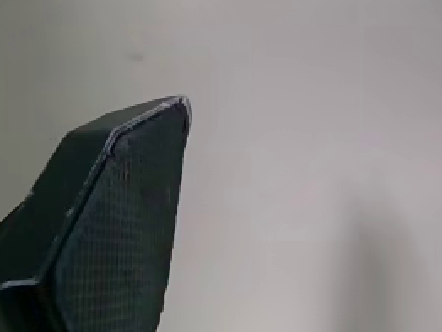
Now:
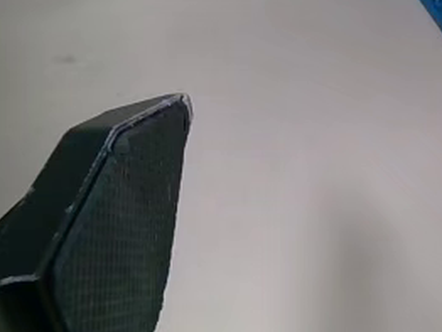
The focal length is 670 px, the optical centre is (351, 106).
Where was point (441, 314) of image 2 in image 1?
out of view
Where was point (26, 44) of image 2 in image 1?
[102, 36]
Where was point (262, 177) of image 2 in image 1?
[322, 205]
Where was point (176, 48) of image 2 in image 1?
[249, 54]
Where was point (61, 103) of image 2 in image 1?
[129, 102]
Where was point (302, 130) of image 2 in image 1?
[370, 158]
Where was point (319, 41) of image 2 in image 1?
[397, 61]
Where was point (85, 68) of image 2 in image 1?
[156, 67]
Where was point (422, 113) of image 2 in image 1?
out of view
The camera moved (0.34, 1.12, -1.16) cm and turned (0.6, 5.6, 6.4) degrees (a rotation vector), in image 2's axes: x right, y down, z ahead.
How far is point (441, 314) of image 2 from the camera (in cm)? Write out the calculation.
Match in image 1: out of view, so can't triangulate
Depth ≈ 18.6 cm
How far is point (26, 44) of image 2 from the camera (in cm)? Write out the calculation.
Match in image 1: (102, 36)
Lens distortion: small
Without the rotation = (102, 36) rotated by (-0.6, -5.6, -6.4) degrees = (19, 73)
Parallax in y = 73 − 44 = 29 px
Pixels from centre = 73 − 106 = -33 px
Depth = (focal length × move down − pixels from centre × move ahead) ÷ parallax = (670 × 1.12 − (-33) × (-1.16)) ÷ 29 = (750.4 − 38.28) ÷ 29 = 712.12 ÷ 29 = 24.6 cm
